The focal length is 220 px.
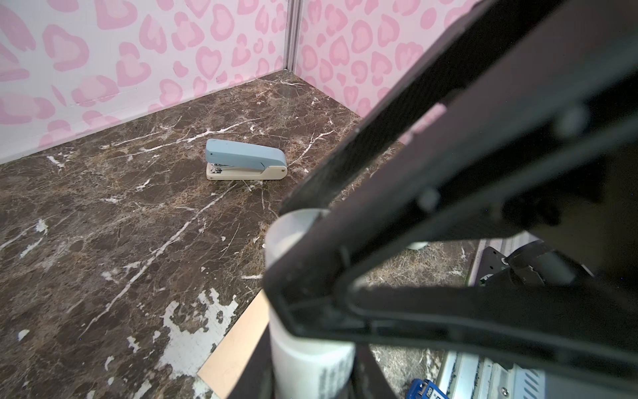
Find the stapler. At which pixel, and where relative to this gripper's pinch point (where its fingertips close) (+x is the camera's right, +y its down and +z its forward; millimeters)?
(246,160), offset (-116, -117, 311)

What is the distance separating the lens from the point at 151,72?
49.3 centimetres

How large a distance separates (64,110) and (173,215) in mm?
301

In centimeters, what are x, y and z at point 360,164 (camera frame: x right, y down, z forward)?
(1.5, -0.9, 6.6)

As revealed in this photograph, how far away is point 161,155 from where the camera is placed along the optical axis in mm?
439

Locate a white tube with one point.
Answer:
(311, 359)

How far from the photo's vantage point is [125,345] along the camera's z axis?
262 millimetres

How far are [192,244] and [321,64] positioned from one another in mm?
649

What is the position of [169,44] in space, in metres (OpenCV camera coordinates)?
(-0.310, -0.320, 0.492)

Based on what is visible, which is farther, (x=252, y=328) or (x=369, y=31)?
(x=369, y=31)

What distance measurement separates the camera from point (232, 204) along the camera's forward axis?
403 millimetres

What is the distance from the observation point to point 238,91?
0.620 metres

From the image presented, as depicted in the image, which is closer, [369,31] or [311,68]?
[369,31]

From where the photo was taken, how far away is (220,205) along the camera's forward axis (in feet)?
1.300

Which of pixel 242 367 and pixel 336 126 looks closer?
pixel 242 367

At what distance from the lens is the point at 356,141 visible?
62 mm

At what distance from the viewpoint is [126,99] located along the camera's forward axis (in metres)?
0.485

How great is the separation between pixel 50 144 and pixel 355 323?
24.34 inches

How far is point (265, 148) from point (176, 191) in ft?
0.563
